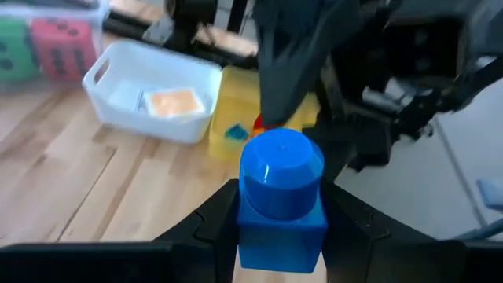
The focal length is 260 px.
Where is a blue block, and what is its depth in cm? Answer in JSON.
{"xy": [281, 219], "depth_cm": 8.1}
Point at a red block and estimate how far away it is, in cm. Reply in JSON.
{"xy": [61, 36], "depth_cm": 37.0}
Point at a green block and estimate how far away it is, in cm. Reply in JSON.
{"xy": [20, 69], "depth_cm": 38.6}
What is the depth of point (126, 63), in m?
0.46
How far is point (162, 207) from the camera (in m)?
0.37
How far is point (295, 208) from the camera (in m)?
0.08
